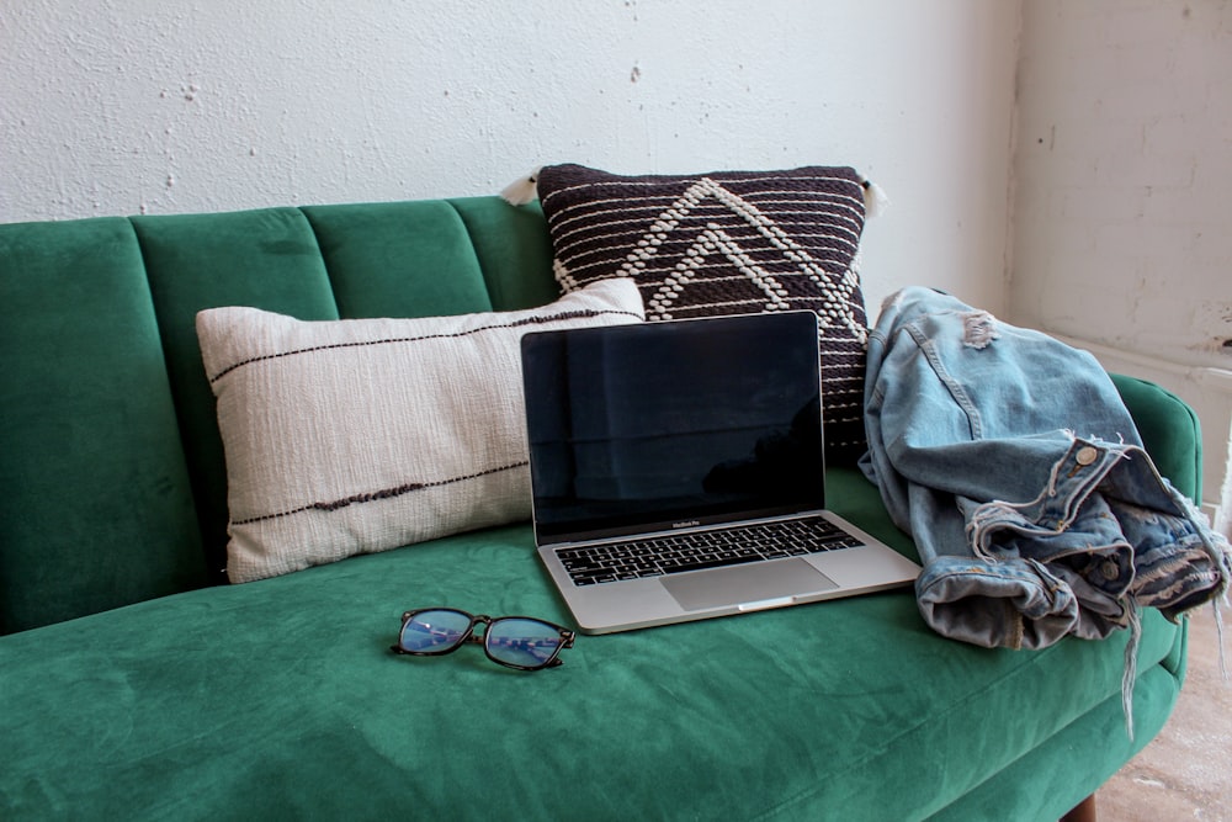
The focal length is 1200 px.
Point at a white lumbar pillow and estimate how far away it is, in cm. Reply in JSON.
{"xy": [375, 424], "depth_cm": 109.3}
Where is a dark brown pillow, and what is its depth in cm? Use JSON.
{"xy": [728, 256], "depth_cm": 128.5}
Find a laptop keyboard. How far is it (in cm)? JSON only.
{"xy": [701, 551], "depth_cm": 107.9}
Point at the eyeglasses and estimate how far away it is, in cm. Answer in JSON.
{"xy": [495, 637], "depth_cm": 93.7}
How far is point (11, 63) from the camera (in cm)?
120.4
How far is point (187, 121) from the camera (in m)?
1.303
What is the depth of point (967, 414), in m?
1.137
